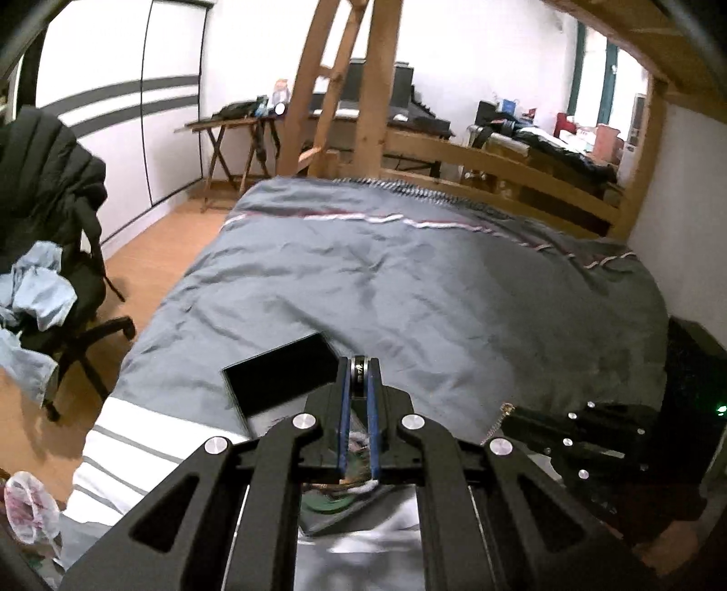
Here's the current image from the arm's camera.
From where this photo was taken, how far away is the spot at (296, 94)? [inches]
About 19.7 inches from the camera.

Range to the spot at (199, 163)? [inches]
Approximately 83.4 inches.

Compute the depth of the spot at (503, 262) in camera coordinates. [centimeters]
53.9 centimeters from the camera.

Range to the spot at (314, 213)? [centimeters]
Its depth is about 60.6 centimeters.

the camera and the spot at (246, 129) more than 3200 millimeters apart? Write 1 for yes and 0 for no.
0

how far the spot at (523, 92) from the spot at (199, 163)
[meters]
Estimated: 2.829 meters.

